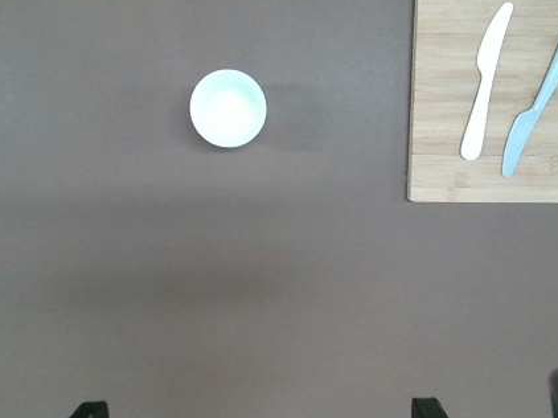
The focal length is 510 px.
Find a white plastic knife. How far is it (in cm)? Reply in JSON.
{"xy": [492, 42], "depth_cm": 55.7}
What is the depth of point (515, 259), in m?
0.61
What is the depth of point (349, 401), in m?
0.65
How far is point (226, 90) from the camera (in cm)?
51.6
